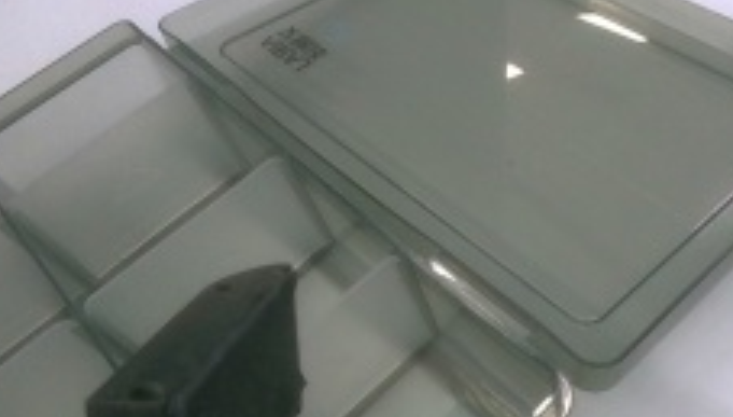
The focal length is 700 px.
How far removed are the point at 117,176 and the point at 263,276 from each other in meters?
0.14

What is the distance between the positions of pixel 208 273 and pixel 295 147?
41 mm

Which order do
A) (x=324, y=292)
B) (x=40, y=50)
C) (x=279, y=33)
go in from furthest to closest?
(x=40, y=50), (x=279, y=33), (x=324, y=292)

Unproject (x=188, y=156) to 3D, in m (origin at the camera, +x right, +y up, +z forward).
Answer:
(-0.055, 0.016, 0.234)

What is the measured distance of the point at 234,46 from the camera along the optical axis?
0.29 metres

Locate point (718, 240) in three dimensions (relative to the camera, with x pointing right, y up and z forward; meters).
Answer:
(0.100, -0.009, 0.186)

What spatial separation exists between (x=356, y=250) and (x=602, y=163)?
3.19 inches

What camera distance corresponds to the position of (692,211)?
0.19 meters

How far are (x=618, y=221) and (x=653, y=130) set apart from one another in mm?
37

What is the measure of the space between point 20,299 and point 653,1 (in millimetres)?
232

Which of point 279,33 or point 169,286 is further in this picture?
point 279,33

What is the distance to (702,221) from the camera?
19.1 cm

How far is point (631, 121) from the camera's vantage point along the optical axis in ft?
0.72

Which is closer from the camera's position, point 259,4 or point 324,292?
point 324,292

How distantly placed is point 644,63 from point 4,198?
0.672ft

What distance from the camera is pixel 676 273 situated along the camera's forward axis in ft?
0.60

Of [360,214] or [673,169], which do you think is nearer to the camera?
[360,214]

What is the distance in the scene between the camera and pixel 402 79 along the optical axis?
0.852 ft

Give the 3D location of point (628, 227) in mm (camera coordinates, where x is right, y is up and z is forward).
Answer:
(77, -5, 197)

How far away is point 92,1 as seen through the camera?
344 millimetres

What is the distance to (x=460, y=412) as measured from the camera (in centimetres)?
17.7

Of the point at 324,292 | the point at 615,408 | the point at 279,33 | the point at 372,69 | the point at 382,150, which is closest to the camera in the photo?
the point at 615,408

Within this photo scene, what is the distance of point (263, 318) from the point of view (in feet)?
0.28
